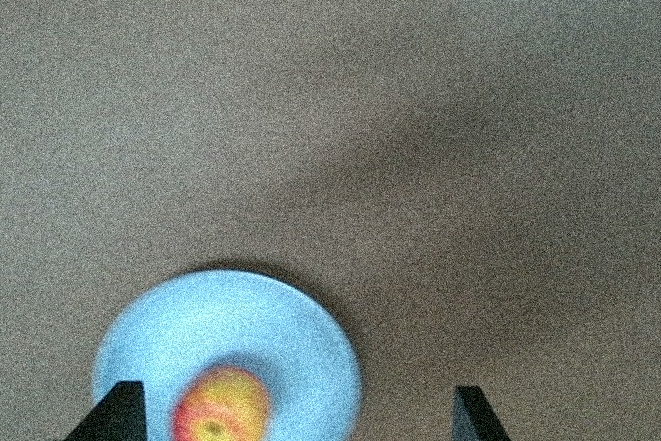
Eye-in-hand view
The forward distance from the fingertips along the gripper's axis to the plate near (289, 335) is 25.1 cm.
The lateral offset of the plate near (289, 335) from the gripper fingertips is 2.5 cm to the left.
